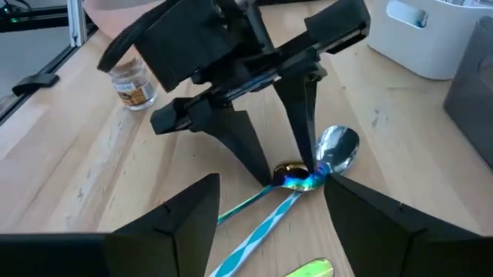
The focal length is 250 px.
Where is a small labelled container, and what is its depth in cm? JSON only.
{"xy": [131, 78], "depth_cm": 27.2}
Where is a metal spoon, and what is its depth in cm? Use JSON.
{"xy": [337, 142], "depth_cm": 20.8}
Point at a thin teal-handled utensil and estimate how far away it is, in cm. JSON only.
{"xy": [250, 241], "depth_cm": 17.0}
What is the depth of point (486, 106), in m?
0.20
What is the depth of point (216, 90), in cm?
19.0
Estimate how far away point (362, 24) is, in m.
0.14
